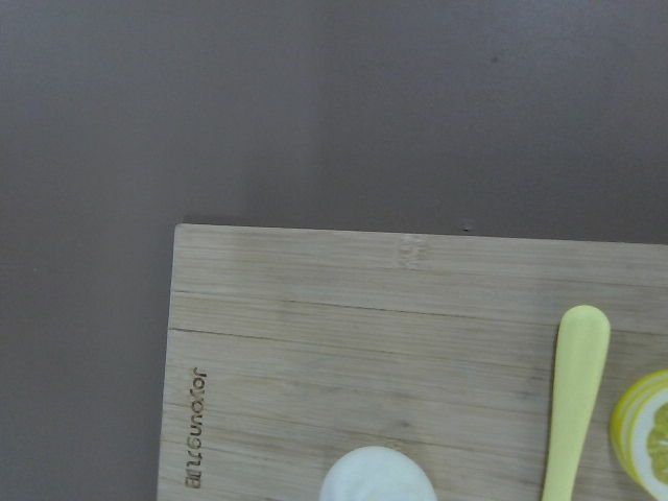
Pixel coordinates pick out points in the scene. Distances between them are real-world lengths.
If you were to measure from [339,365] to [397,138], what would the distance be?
13.4 cm

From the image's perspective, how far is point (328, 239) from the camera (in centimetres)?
27.4

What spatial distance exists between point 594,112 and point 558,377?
0.457 feet

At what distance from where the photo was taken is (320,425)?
27.0cm

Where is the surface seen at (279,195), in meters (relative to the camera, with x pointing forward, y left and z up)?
(0.296, 0.034, 0.033)

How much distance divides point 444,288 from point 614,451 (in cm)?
11.1

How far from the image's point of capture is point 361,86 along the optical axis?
11.30 inches

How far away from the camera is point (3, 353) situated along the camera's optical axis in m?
0.339

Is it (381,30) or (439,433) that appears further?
(381,30)

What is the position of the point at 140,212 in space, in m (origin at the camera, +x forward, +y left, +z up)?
(0.319, 0.129, 0.024)

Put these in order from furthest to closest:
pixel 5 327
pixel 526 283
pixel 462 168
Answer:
1. pixel 5 327
2. pixel 462 168
3. pixel 526 283

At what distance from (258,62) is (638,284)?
247 mm

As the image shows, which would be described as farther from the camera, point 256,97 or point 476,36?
point 256,97

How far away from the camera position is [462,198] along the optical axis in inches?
10.62

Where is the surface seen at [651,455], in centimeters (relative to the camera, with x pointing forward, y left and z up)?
(21.4, -14.1, -9.2)

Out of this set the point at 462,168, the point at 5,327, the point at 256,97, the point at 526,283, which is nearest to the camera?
the point at 526,283

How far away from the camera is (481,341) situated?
251mm

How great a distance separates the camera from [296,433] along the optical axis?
27.3 cm

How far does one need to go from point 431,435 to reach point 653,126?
19.8 cm

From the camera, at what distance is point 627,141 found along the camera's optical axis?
25.1 cm

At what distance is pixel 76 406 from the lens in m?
0.324

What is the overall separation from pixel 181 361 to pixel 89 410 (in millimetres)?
86

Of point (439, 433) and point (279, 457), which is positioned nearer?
point (439, 433)
